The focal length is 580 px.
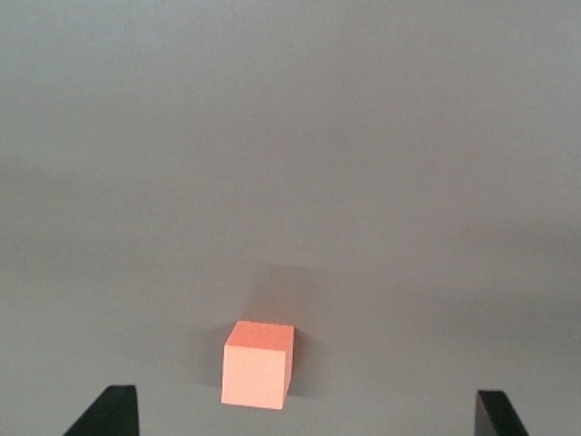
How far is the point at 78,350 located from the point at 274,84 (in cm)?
35.7

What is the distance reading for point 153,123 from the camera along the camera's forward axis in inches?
22.83

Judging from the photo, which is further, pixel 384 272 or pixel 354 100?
pixel 384 272

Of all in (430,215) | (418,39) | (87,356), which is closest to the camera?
(418,39)

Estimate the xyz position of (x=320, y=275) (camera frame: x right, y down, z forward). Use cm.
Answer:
(3.1, 5.8, 59.6)

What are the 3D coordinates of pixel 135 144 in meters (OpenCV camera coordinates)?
(-0.153, -0.074, 0.588)

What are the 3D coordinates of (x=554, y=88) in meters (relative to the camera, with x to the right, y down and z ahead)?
(0.249, -0.122, 0.518)

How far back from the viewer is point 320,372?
0.62 m

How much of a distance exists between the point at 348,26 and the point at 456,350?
346mm

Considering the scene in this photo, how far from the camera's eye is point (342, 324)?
60.6 cm

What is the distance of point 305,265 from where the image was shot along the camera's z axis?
0.59 meters

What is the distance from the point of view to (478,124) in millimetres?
536

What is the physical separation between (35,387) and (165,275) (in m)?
0.20

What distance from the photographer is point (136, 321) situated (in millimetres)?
636

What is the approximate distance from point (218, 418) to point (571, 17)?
54.8 centimetres

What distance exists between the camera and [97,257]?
0.62 metres

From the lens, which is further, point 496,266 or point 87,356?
point 87,356

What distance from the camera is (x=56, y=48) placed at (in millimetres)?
575

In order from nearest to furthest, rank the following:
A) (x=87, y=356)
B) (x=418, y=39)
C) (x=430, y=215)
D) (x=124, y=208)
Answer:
(x=418, y=39), (x=430, y=215), (x=124, y=208), (x=87, y=356)

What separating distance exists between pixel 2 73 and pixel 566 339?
2.058 feet

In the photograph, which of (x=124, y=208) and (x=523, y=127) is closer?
(x=523, y=127)

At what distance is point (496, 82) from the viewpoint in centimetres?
52.4

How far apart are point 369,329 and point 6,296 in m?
0.39
